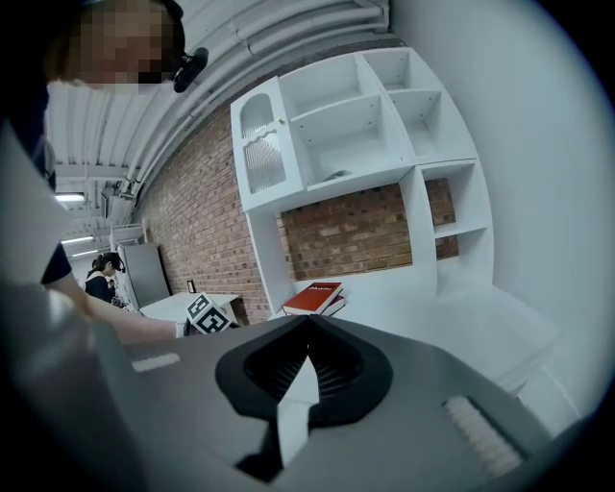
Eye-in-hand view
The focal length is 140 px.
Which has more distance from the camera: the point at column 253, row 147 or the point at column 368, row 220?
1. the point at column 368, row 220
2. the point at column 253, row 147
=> 1
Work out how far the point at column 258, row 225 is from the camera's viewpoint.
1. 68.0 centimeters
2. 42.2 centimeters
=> 1
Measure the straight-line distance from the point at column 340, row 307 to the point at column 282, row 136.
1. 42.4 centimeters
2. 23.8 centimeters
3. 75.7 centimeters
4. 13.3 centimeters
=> 3
